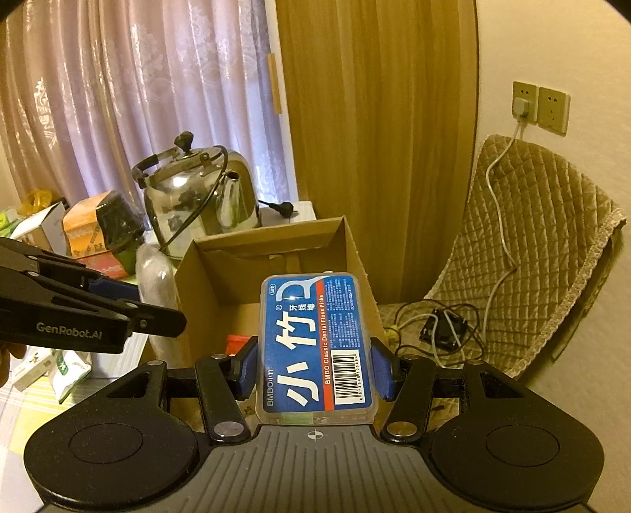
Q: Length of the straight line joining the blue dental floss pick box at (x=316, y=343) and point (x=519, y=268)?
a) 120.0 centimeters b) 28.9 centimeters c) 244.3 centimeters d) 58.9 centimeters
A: d
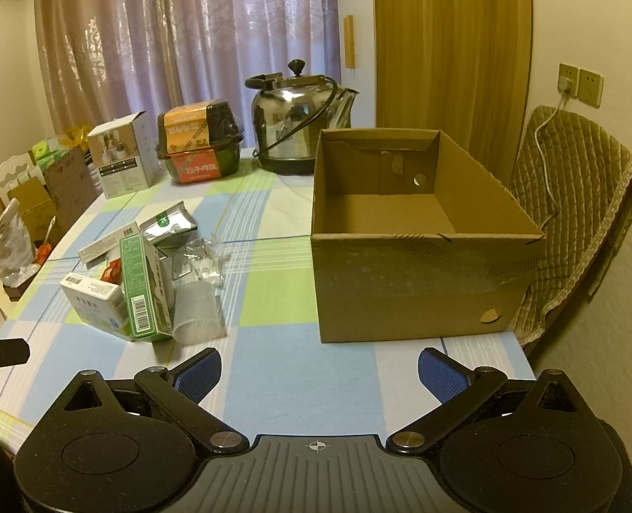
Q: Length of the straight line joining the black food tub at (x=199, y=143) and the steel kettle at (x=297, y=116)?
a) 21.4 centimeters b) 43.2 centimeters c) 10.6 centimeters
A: a
